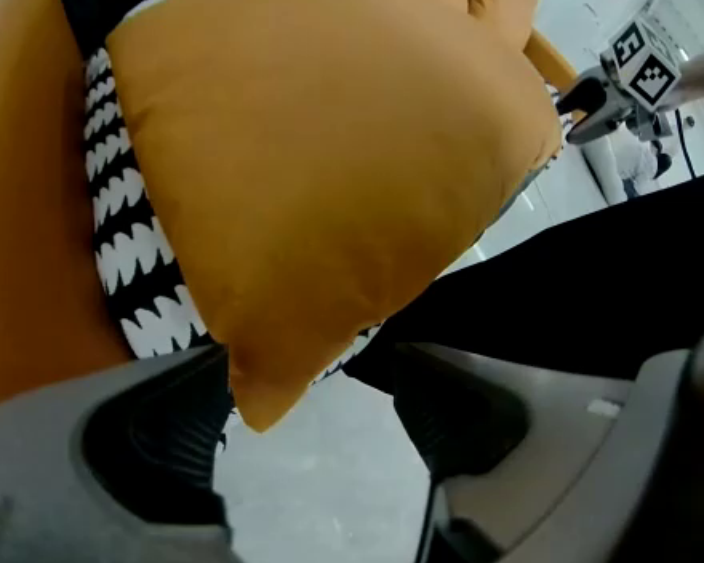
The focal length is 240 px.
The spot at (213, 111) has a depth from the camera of 11.0 centimetres.
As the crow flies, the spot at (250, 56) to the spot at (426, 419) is 22.1 centimetres.
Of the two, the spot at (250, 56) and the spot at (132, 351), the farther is the spot at (132, 351).
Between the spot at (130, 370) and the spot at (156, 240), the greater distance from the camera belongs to the spot at (156, 240).
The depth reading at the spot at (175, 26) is 9.8 centimetres.
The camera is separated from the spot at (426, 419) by 8.0 centimetres.
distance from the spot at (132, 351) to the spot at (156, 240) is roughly 8.7 centimetres
